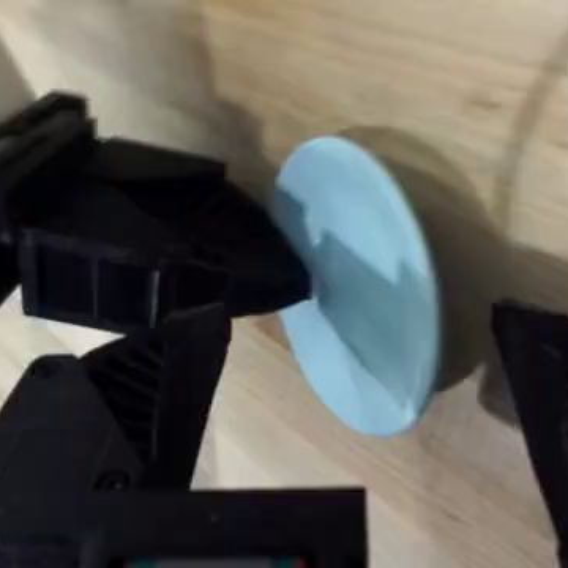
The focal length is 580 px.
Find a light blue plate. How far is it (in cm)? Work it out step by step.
Position in the image: (366, 325)
Endpoints: (347, 140), (369, 433)
Apparent size = sqrt((369 - 347)**2 + (433 - 140)**2) = 294 px
True size ~ 10.9 cm
Depth = focal length * true size / apparent size = 580 * 10.9 / 294 = 21.5 cm
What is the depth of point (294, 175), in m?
0.234
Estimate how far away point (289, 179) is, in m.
0.238
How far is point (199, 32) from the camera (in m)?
0.258
